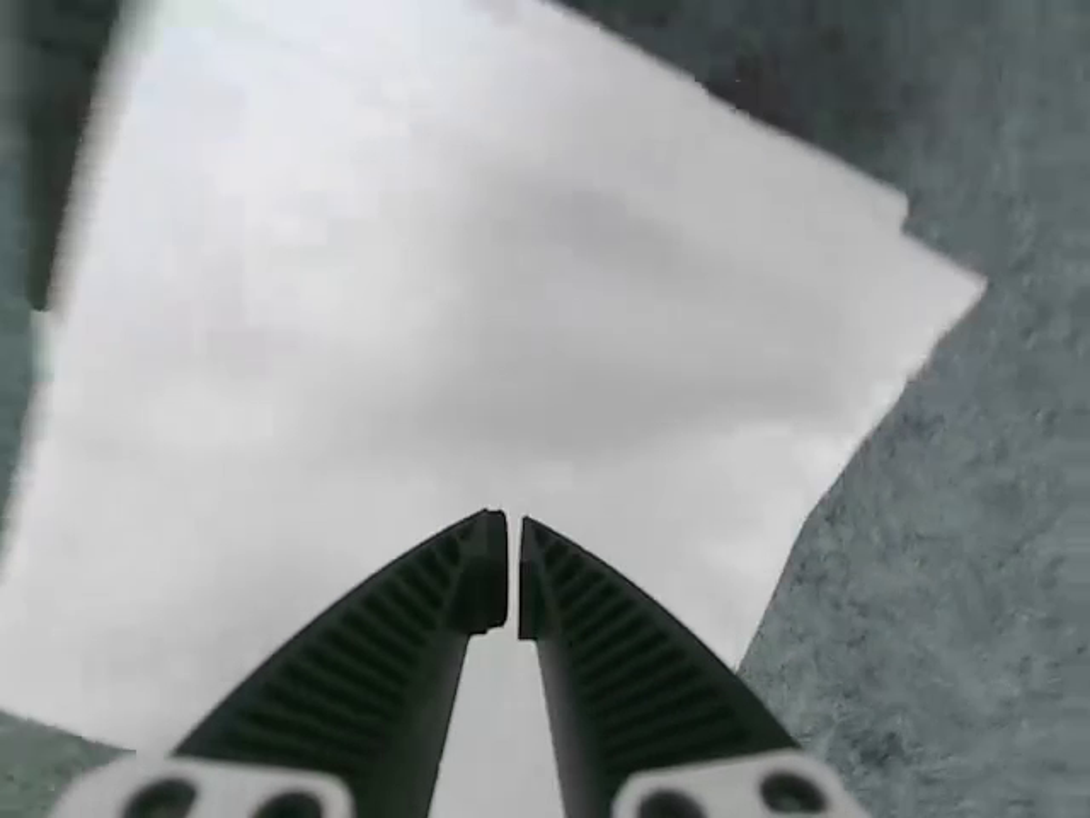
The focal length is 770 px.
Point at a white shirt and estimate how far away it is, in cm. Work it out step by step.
Location: (462, 326)
Opposite edges: (50, 310), (829, 485)
Size in pixels = √((829 - 50)² + (485 - 310)²) = 798 px
Actual size ≈ 19.6 cm
Distance = focal length · actual size / size in pixels = 770 · 19.6 / 798 = 18.9 cm
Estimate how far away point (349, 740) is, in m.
0.083
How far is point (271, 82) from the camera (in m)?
0.168
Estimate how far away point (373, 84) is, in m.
0.169
